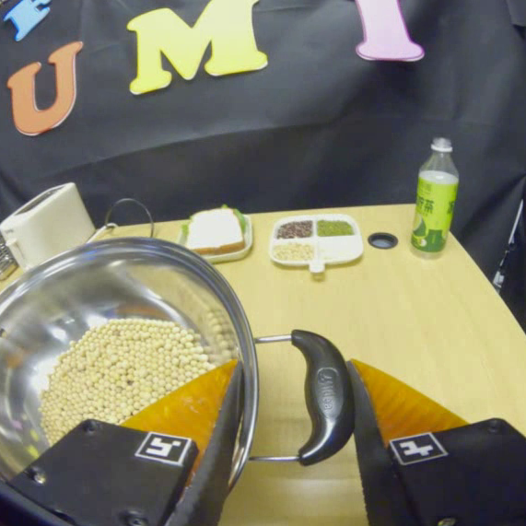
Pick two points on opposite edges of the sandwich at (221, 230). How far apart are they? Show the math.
Real size ≈ 12.6 cm
Edges: (183, 238), (247, 225)
Apparent size = √((247 − 183)² + (238 − 225)²) = 65 px
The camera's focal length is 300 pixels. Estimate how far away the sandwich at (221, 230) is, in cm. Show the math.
Distance = focal length × real size / apparent size = 300 × 12.6 / 65 = 58.2 cm
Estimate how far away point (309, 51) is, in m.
0.552
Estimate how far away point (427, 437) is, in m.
0.063
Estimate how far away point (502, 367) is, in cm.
25.8
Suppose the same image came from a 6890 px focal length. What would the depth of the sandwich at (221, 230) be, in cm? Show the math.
Distance = focal length × real size / apparent size = 6890 × 12.6 / 65 = 1335.6 cm
